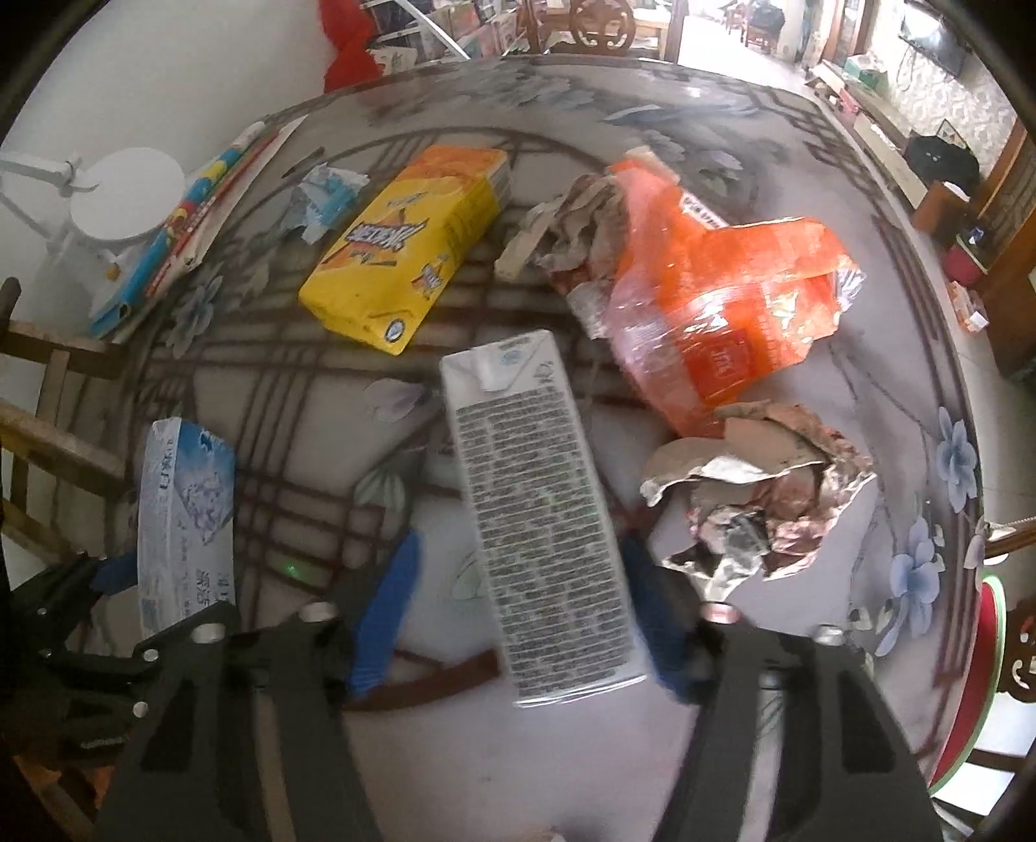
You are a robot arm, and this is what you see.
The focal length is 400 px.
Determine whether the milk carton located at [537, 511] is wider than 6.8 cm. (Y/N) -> N
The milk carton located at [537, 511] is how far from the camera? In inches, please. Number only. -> 4.2
